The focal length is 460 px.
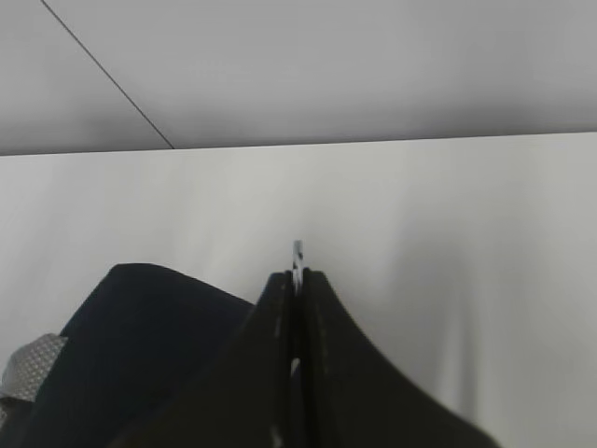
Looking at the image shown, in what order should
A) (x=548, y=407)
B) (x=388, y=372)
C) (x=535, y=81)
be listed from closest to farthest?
1. (x=388, y=372)
2. (x=548, y=407)
3. (x=535, y=81)

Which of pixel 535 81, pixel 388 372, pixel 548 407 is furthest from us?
pixel 535 81

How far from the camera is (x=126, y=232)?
0.43 metres

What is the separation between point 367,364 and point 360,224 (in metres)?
0.28

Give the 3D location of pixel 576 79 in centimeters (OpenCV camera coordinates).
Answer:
(21.3, -9.8, 35.6)

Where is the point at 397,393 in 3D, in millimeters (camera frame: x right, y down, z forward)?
(14, 28, 68)

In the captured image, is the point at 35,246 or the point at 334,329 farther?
the point at 35,246

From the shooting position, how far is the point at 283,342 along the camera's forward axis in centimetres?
8.4

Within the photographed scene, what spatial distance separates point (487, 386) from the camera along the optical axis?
0.914 feet

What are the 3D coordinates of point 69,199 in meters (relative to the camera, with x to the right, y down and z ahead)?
(-0.239, -0.008, 0.477)

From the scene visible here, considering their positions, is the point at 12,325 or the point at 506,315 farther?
the point at 12,325

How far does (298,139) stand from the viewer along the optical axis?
484mm

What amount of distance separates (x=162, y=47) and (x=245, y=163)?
0.12 meters

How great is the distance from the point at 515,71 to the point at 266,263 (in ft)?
0.81

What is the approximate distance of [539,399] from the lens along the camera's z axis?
26.7 cm

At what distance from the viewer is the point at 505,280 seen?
304 mm

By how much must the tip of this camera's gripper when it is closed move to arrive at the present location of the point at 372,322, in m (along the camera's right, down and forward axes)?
(0.051, 0.055, 0.199)

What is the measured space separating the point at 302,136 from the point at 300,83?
0.08 m

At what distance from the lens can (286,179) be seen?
1.326 ft

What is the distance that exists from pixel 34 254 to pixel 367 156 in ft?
1.11

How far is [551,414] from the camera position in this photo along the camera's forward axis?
0.26 m

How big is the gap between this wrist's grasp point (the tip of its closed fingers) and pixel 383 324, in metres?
0.21

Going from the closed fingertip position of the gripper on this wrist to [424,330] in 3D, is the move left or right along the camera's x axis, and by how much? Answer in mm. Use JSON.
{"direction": "right", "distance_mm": 84}

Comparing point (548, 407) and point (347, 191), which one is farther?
point (347, 191)

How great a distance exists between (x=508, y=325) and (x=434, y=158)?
0.14 metres

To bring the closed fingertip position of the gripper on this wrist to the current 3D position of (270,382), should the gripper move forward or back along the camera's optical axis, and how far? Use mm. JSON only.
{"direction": "back", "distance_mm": 50}

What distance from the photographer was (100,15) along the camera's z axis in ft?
1.24
